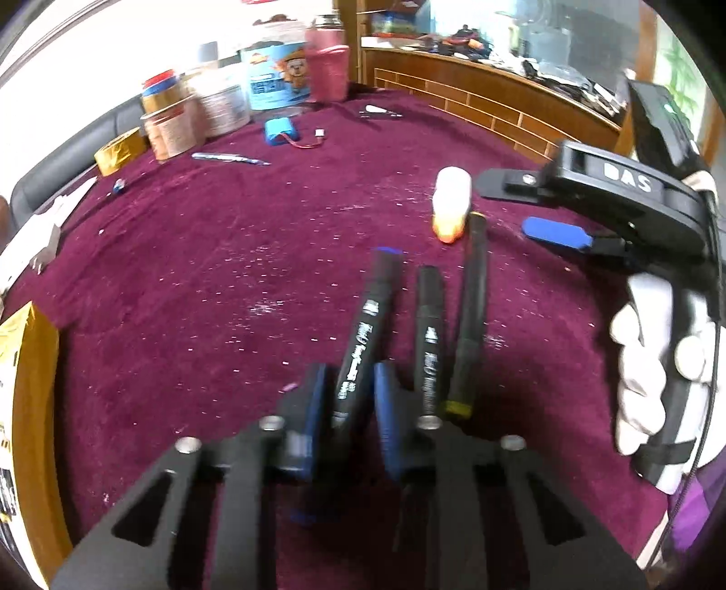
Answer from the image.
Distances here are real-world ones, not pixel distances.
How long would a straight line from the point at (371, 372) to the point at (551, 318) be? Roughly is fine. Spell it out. One hundred twenty-one millimetres
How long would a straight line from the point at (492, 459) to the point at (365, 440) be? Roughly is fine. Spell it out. Sixty millimetres
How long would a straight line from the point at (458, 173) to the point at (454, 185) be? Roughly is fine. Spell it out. Eighteen millimetres
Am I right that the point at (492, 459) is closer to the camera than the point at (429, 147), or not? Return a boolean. True
